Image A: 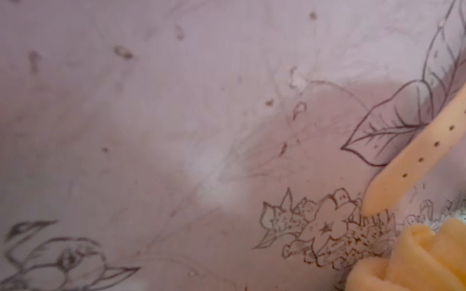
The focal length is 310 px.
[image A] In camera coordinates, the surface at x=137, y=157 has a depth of 7 centimetres.
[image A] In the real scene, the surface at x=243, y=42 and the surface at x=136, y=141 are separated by 3 centimetres, point to point.
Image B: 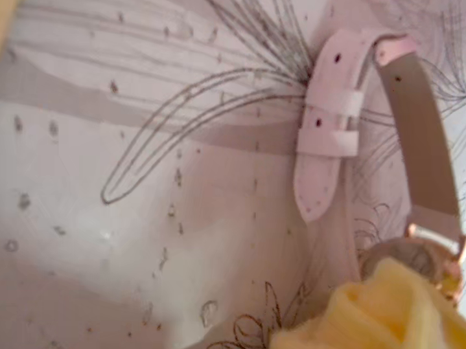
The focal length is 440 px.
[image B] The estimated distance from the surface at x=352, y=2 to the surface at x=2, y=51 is 9 centimetres.
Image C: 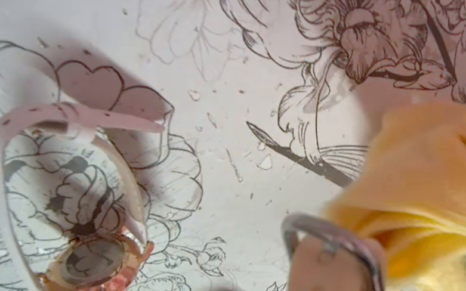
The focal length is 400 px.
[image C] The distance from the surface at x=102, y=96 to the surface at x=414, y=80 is 14 centimetres.
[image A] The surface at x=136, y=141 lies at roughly 7 centimetres from the camera.
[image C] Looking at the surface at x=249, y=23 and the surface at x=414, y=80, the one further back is the surface at x=414, y=80.
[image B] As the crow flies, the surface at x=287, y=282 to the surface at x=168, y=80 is 7 centimetres.
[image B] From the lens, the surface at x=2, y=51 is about 6 centimetres away.
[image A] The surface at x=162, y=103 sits 7 centimetres from the camera.
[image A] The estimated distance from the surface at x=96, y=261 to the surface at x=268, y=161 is 4 centimetres.
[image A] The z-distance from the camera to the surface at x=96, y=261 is 7 centimetres.
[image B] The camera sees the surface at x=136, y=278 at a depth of 9 centimetres.
